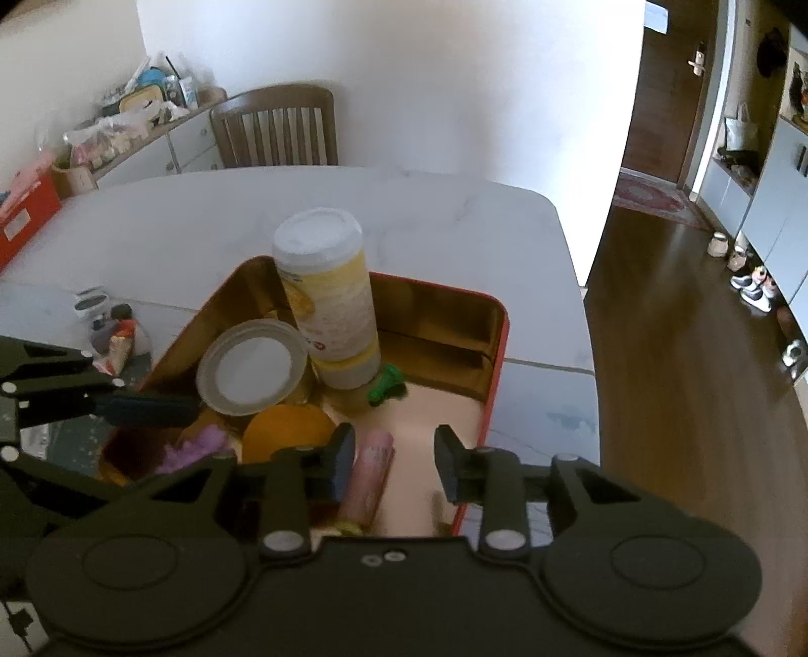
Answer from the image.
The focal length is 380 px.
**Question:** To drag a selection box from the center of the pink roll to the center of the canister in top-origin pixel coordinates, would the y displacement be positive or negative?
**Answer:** Negative.

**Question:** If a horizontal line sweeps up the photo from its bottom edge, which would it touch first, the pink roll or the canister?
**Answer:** The pink roll.

